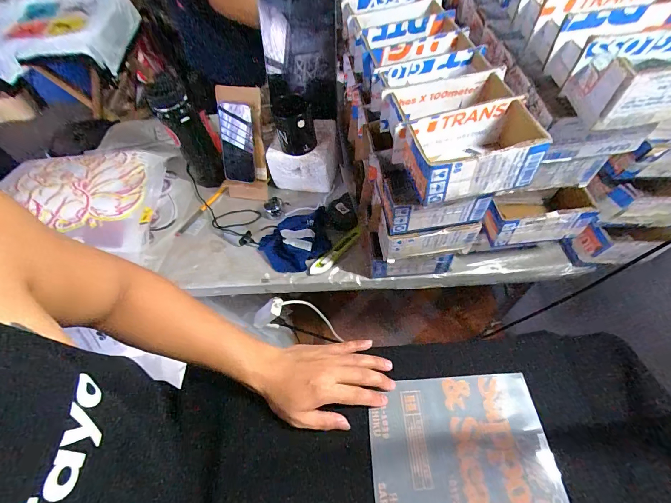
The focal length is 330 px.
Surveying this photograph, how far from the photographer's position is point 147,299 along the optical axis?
373 mm

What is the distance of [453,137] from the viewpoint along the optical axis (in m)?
0.47

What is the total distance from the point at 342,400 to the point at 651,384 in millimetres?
396

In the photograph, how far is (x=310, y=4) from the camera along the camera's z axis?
739 mm

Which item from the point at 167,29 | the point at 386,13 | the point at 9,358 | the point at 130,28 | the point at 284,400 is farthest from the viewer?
the point at 167,29

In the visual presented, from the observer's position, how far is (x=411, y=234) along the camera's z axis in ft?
1.76

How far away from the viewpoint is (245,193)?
0.80 meters

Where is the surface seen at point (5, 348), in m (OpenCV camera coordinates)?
(-0.186, 0.055, 0.186)

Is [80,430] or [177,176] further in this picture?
[177,176]

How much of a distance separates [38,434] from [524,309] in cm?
91.8

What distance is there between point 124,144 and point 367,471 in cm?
114.2

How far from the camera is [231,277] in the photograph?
69.7 centimetres

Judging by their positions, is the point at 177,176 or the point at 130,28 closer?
the point at 177,176

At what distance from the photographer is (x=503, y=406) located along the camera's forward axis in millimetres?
405

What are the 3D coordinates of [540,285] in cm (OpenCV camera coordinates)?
(52.7, 8.8, 84.3)

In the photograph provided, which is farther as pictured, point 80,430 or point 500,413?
point 500,413

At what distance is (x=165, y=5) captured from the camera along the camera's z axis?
2027 mm

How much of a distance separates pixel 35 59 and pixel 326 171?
4.975 ft

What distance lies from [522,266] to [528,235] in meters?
0.10

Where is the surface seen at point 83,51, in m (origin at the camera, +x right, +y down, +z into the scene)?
(-1.035, -0.823, 1.351)

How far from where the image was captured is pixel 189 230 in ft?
2.56

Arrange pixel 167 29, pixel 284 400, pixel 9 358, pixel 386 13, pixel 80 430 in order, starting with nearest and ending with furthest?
pixel 9 358 < pixel 80 430 < pixel 284 400 < pixel 386 13 < pixel 167 29

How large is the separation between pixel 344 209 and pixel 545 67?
426 millimetres
